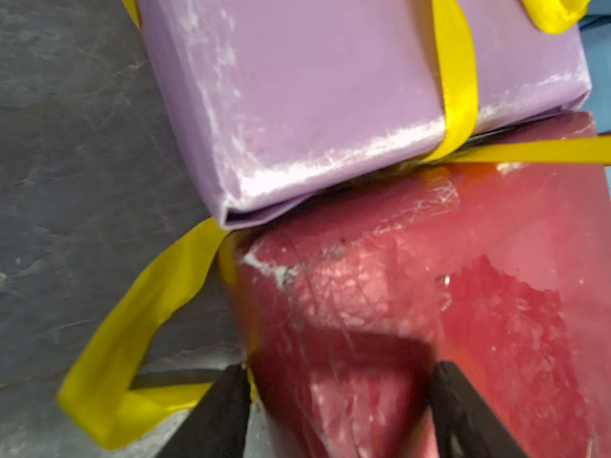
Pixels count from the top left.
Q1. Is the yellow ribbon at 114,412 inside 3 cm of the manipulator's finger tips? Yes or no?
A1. no

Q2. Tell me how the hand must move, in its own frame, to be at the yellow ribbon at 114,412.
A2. left by 7.4 cm / down by 2.8 cm / forward by 1.0 cm

